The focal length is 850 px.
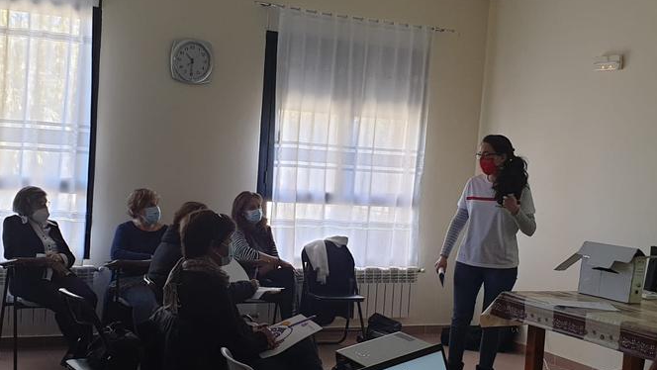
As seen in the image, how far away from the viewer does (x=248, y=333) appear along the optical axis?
342 cm

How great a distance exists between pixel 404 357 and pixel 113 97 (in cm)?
412

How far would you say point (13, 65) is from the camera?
5641mm

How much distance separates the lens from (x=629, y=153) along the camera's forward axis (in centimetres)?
598

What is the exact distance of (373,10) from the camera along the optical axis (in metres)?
6.88

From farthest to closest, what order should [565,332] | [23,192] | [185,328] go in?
[23,192]
[565,332]
[185,328]

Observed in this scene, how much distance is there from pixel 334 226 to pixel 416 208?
2.50 feet

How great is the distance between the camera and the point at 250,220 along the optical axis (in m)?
6.04

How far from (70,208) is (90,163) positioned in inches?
13.3

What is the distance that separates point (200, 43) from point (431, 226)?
249cm

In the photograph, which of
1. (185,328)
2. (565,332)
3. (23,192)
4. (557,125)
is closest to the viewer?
(185,328)

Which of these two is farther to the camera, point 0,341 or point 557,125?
point 557,125

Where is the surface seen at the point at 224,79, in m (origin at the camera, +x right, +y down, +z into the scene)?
(-0.78, -0.78, 6.37)

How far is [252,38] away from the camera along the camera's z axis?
21.2ft

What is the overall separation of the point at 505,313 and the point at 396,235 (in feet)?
7.99

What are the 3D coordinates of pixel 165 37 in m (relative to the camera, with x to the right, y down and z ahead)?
(-1.17, -1.06, 6.16)

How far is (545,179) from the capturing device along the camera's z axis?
6.72 m

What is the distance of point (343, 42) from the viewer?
6690mm

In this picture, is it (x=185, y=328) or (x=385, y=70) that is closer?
(x=185, y=328)

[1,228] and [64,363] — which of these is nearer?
[64,363]

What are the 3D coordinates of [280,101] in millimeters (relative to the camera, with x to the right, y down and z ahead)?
(-364, -629, 6463)

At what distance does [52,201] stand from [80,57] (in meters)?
1.00

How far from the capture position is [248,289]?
5.42 metres
